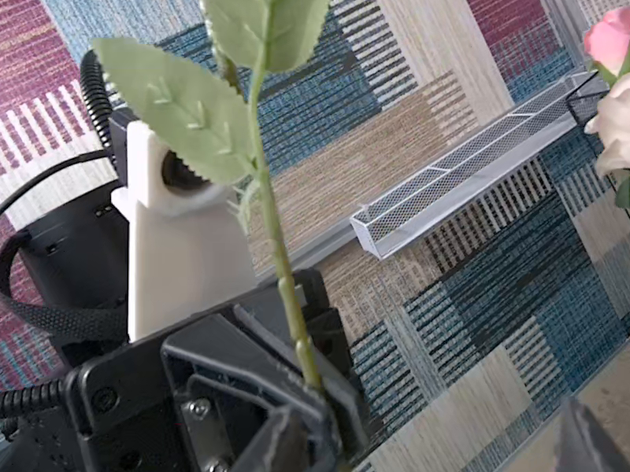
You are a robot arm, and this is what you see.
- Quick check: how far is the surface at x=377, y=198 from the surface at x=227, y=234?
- Approximately 580 mm
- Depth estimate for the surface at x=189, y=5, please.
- Approximately 727 mm
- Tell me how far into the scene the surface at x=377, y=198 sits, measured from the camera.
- Approximately 794 mm
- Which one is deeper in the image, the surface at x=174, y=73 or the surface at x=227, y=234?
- The surface at x=227, y=234
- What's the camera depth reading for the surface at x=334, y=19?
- Approximately 758 mm
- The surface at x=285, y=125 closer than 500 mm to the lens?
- No
